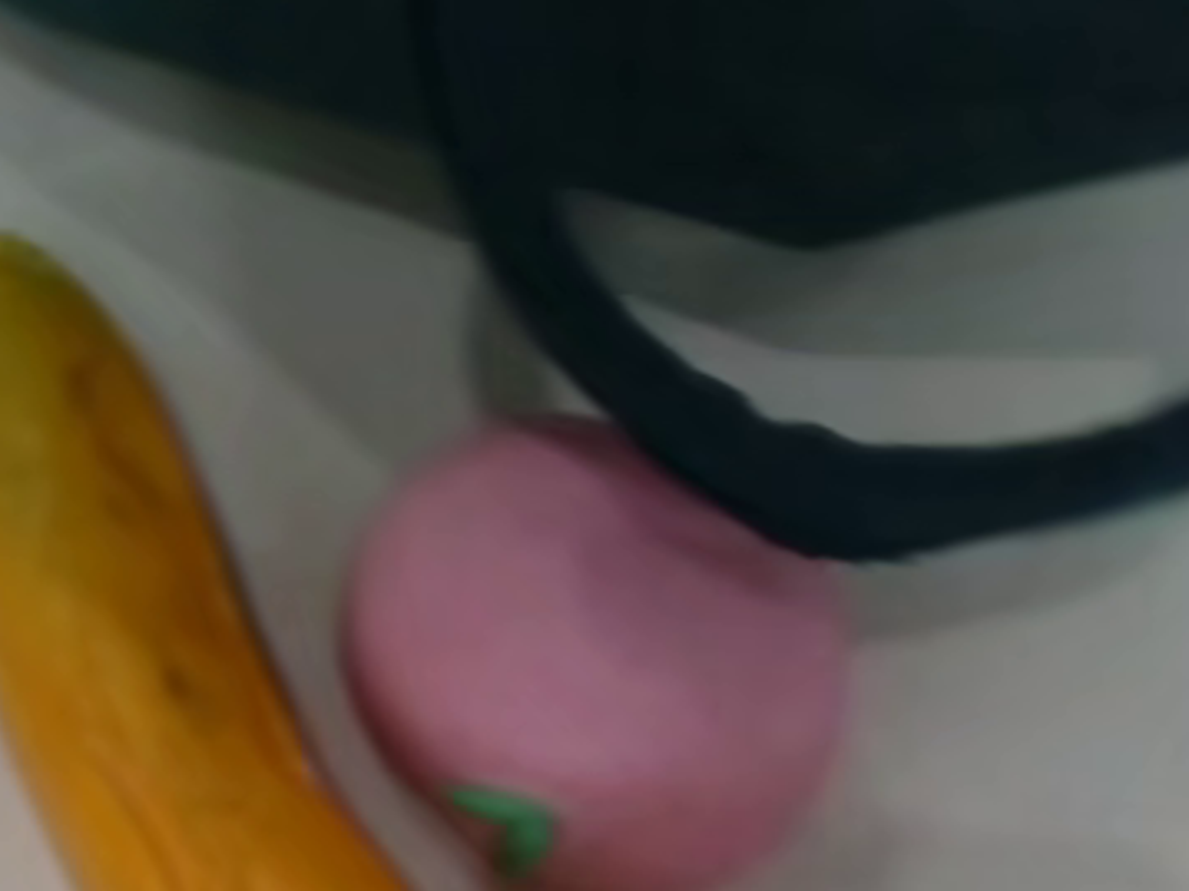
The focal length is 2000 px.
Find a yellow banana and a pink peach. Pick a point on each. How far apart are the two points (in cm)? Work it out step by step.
Yellow banana: at (200, 872), depth ≈ 28.2 cm
Pink peach: at (591, 657), depth ≈ 28.5 cm
Offset across the image ≈ 6.3 cm
Depth offset = 28.5 - 28.2 = 0.3 cm
Total distance = sqrt(offset across the image^2 + depth offset^2) = sqrt(6.3^2 + 0.3^2) = 6.3 cm
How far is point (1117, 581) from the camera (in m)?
0.34
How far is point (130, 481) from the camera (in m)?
0.31
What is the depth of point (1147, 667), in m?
0.33
